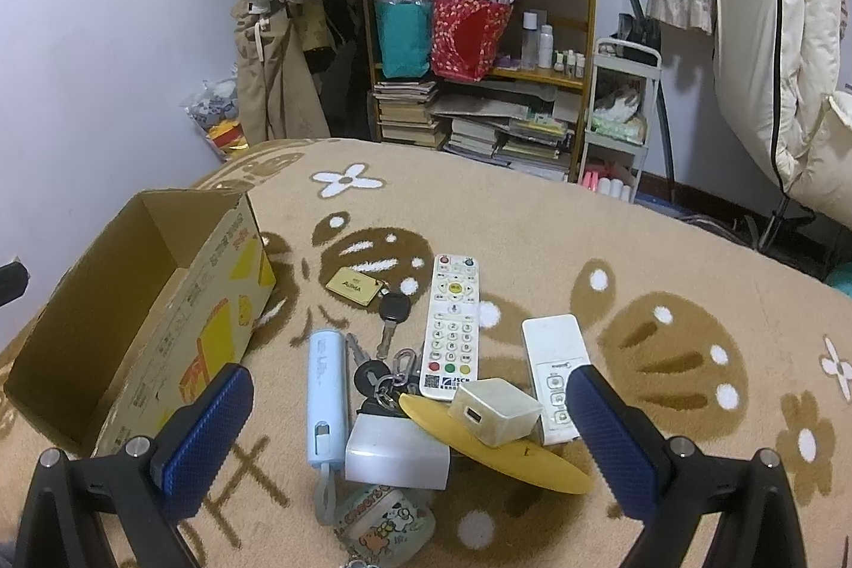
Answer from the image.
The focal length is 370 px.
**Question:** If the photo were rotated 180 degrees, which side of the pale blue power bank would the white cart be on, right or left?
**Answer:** Left

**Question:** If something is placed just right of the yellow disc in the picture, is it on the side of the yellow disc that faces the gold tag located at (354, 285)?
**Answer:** No

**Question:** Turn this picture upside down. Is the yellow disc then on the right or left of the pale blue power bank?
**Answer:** Left

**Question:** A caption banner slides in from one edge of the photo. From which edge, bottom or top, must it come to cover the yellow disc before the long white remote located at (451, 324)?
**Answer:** Bottom

